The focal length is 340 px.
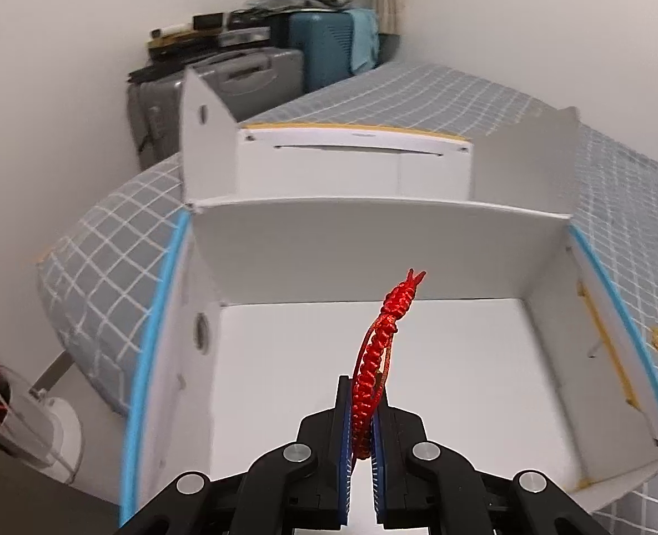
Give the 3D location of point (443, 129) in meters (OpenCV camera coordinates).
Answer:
(0.269, -0.341, 0.749)

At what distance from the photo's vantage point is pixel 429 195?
1.563ft

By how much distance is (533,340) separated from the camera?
303 mm

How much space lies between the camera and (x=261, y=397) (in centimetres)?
26.1

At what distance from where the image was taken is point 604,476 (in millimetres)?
178

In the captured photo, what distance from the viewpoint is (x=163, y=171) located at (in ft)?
1.650

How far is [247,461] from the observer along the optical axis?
8.79 inches

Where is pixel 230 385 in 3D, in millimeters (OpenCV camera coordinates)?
(-84, 96, 267)

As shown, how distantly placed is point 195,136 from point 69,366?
1008mm

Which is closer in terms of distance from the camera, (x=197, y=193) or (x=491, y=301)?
(x=197, y=193)

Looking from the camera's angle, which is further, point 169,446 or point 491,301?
point 491,301

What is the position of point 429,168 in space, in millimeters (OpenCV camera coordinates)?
(143, -147, 472)

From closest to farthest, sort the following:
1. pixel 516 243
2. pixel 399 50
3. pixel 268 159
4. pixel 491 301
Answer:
pixel 516 243, pixel 491 301, pixel 268 159, pixel 399 50

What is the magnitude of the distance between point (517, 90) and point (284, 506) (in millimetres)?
1350

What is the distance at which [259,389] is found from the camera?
0.266 meters

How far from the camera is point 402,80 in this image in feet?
3.191

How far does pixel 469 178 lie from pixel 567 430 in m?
0.376

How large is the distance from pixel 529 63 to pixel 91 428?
71.13 inches

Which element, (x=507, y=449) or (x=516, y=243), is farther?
(x=516, y=243)

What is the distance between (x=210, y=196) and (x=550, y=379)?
0.371m

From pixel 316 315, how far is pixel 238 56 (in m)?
0.779

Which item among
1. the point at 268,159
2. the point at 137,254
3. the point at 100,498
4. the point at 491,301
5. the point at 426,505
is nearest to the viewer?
the point at 426,505

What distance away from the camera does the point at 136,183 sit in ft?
1.597
